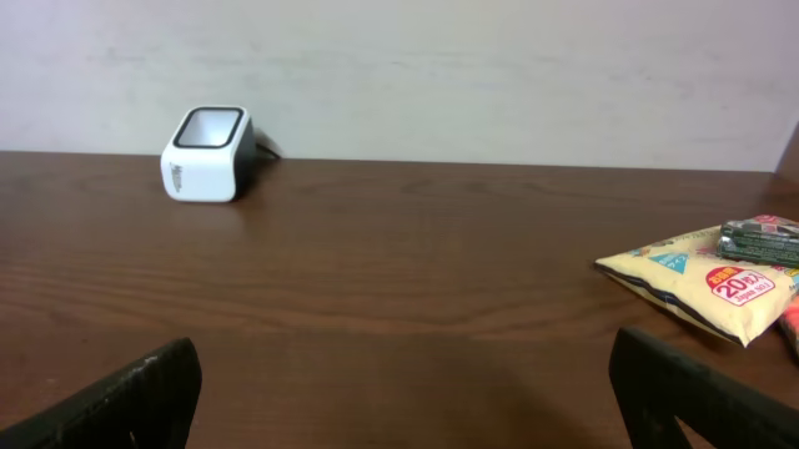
1. In a straight line, how far is the yellow-white snack packet from the fingertips in centimetres? Number only.
31.5
